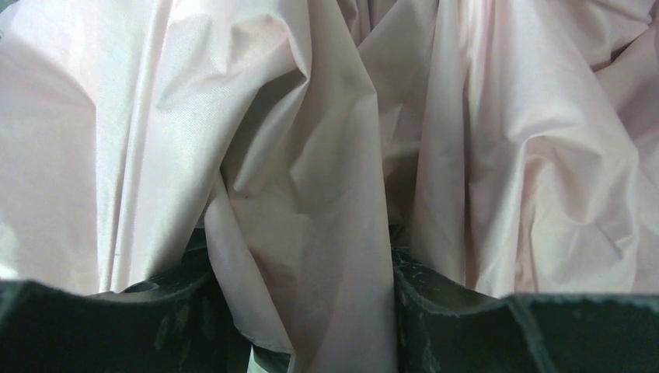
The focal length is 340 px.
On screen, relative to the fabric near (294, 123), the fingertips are lower.
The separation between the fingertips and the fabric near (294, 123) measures 7.0 centimeters.
